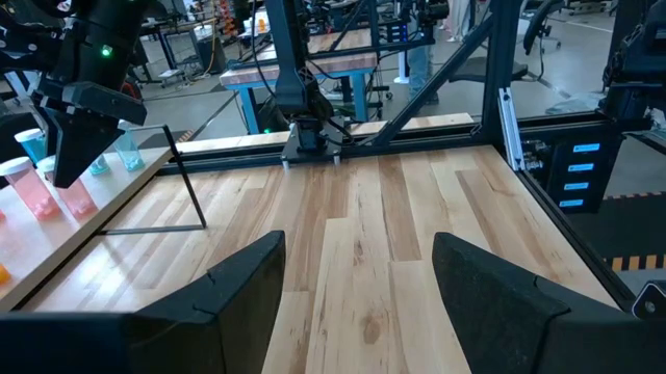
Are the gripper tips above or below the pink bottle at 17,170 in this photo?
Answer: below
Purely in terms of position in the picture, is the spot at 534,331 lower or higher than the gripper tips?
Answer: lower
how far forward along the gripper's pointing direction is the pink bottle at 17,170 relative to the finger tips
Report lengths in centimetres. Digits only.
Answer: 21.6
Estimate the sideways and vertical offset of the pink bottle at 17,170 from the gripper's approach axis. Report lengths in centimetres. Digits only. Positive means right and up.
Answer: [-32.3, -3.9]
